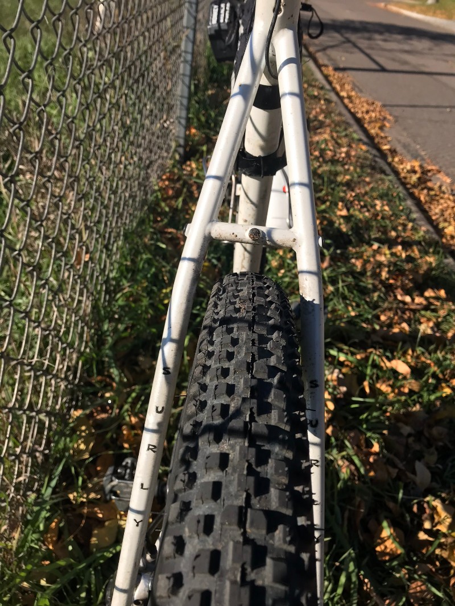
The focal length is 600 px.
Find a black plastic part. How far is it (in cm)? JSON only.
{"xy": [260, 164], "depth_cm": 53.1}
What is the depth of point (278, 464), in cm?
37.1
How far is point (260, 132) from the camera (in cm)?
52.1
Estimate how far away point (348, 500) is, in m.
0.651
